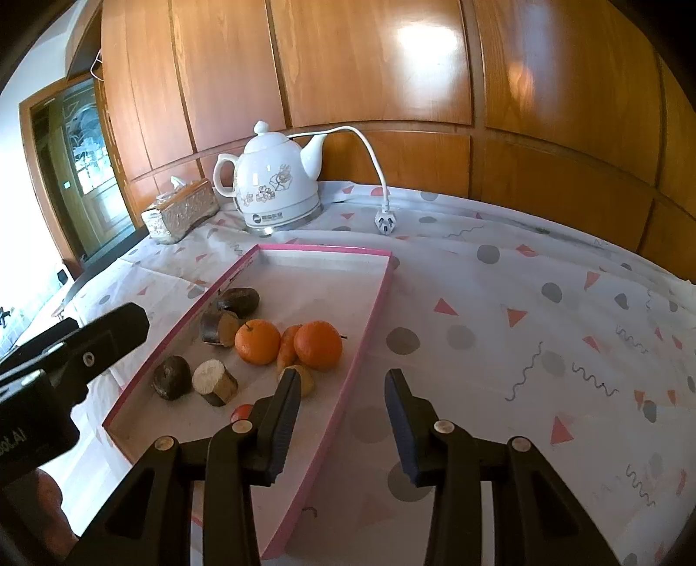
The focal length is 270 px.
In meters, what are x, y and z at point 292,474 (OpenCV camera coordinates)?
(-0.033, 0.115, 0.151)

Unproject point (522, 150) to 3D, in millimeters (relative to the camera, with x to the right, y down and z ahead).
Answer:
(298, -252, 313)

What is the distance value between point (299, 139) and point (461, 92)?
1.122ft

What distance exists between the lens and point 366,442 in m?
0.17

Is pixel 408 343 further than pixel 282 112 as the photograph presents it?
No

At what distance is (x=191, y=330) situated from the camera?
258 millimetres

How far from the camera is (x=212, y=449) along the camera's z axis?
6.3 cm

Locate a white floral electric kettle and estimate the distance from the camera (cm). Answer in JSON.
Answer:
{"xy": [276, 187], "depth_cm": 39.3}

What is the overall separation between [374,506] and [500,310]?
224 millimetres

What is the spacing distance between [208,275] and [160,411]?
0.23m

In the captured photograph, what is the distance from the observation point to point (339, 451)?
16.4 centimetres

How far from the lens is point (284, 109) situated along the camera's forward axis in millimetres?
458

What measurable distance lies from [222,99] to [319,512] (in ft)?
2.60

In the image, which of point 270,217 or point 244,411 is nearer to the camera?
point 244,411

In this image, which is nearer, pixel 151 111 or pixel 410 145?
pixel 410 145

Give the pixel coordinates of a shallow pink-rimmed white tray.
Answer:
(369, 313)

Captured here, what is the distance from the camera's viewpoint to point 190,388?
8.33 inches

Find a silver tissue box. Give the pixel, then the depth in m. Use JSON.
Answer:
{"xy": [181, 213], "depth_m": 0.508}

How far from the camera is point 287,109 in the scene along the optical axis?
461 millimetres

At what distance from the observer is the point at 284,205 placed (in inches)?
16.38
